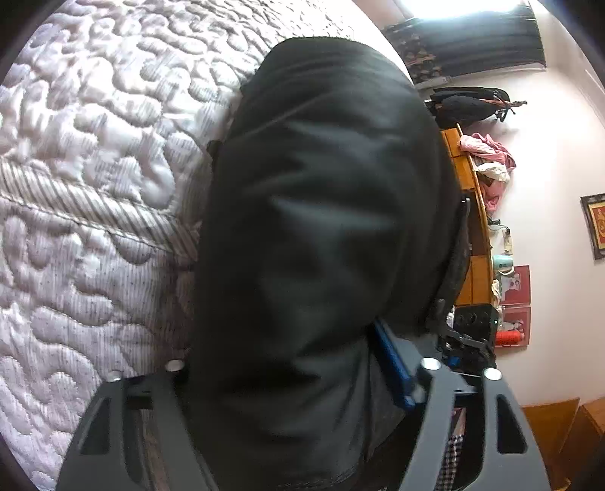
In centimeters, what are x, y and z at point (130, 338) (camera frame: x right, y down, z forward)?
(-7.9, 3.8, 8.0)

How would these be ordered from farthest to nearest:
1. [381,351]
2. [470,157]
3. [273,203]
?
1. [470,157]
2. [381,351]
3. [273,203]

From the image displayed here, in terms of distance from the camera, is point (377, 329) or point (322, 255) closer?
point (322, 255)

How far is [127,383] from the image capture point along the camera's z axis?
6.5 centimetres

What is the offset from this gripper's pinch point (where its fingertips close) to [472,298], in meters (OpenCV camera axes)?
(1.365, 0.307, 1.348)

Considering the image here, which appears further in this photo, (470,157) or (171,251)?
(470,157)

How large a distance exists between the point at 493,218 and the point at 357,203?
8.502 feet

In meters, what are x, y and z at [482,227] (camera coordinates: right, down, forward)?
(1.558, -0.250, 1.554)

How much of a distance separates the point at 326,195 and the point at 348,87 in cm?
5.3

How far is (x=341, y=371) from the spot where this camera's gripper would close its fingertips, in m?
0.055

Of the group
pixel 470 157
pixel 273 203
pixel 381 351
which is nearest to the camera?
pixel 273 203

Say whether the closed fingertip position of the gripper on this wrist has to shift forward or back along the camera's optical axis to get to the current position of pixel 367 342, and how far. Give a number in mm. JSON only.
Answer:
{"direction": "back", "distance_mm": 34}

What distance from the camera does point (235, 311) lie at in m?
0.068

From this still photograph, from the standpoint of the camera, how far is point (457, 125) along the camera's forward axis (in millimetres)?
1785

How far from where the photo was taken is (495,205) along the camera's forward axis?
168.8cm

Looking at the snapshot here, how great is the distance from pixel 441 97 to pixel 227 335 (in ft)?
9.758

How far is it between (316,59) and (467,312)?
0.459 meters

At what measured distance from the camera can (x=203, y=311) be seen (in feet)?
0.242

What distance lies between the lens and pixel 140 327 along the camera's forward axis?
0.278ft

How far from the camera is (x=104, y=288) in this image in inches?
2.88

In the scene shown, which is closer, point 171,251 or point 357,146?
point 357,146

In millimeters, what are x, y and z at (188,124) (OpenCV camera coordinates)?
(-59, -69, 97)

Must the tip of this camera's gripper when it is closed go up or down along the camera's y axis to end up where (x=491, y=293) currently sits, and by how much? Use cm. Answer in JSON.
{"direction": "down", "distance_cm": 25.6}

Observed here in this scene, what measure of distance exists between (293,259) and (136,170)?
0.086 m

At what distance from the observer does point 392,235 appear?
0.083m

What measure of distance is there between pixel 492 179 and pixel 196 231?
8.252 feet

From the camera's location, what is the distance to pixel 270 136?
0.249ft
